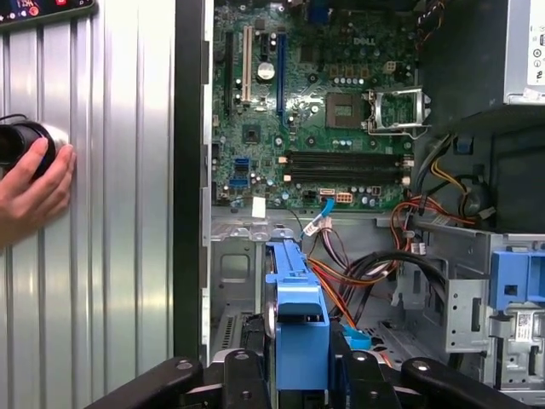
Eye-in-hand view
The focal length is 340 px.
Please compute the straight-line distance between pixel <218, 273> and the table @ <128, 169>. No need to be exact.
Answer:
170 mm
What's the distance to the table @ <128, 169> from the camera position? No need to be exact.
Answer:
417 mm
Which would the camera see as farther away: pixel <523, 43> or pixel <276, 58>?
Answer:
pixel <276, 58>
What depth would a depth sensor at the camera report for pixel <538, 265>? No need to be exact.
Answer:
267 mm
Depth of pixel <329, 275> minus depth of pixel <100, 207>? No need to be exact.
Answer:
-59 mm
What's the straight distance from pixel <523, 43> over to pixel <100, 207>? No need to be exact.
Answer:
460 mm
